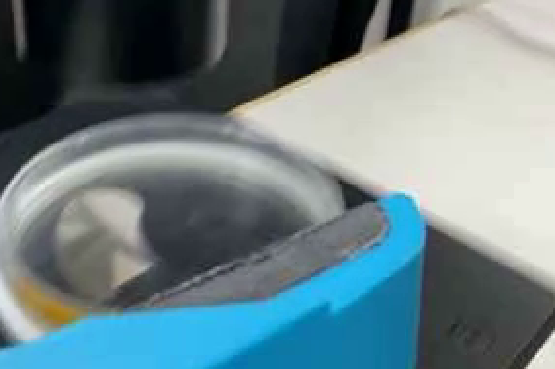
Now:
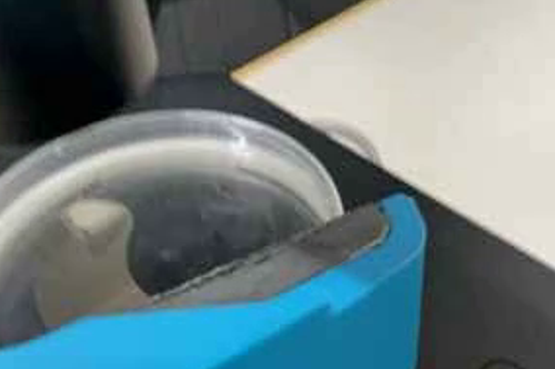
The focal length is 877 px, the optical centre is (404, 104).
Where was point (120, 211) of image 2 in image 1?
[128, 202]
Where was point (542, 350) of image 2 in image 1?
[500, 316]
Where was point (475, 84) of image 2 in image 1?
[391, 166]
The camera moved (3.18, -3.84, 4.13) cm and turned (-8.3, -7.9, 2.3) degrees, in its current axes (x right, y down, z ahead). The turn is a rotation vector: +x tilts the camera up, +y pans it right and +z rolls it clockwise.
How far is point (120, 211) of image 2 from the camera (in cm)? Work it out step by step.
Match in image 1: (128, 202)
Lens distortion: small
Without the rotation = (128, 202) rotated by (8.3, 7.9, -2.3) degrees = (259, 81)
Parallax in x = 259 - 120 = 139 px
Pixels from centre = 259 - 404 = -145 px
Depth = (focal length * move right - pixels from centre * move ahead) / parallax = (877 * 3.18 - (-145) * 4.13) / 139 = (2788.86 - (-598.85)) / 139 = 3387.71 / 139 = 24.4 cm
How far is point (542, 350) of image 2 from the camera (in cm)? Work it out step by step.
Match in image 1: (500, 316)
Lens distortion: small
Without the rotation = (500, 316) rotated by (8.3, 7.9, -2.3) degrees = (627, 182)
Parallax in y = 182 - 350 = -168 px
Pixels from centre = 182 - 104 = 78 px
Depth = (focal length * move down - pixels from centre * move ahead) / parallax = (877 * (-3.84) - 78 * 4.13) / (-168) = (-3367.68 - 322.14) / (-168) = -3689.82 / (-168) = 22.0 cm
